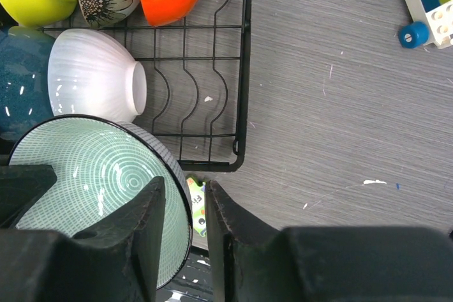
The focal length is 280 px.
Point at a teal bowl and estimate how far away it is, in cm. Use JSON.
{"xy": [13, 57], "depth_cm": 23.9}
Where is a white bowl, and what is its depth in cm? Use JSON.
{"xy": [97, 86], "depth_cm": 24.5}
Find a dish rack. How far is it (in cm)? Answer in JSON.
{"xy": [191, 52], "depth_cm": 34.6}
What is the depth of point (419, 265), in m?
0.032
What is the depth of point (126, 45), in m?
0.352
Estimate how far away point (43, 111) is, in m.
0.256
